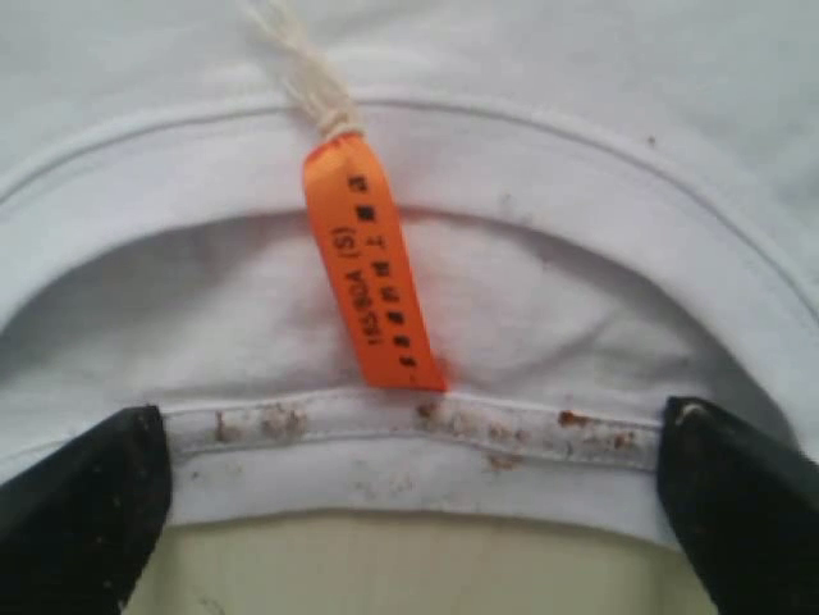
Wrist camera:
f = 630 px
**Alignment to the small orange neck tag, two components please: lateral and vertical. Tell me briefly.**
About 0.4 inches left and 1.9 inches up.

